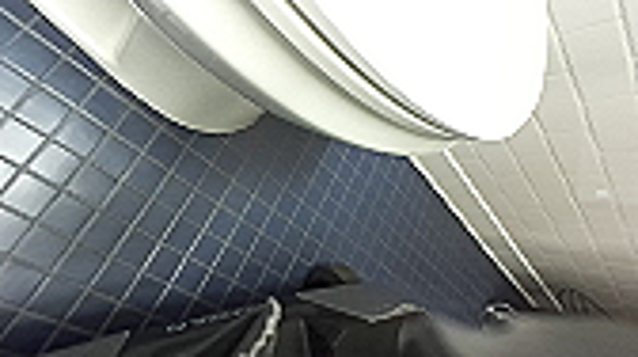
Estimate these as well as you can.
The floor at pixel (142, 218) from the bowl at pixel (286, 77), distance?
43.8 cm or so.
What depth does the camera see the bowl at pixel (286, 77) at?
Its depth is about 22.9 cm.
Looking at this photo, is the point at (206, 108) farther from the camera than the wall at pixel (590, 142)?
No
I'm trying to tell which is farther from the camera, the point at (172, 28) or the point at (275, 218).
It's the point at (275, 218).
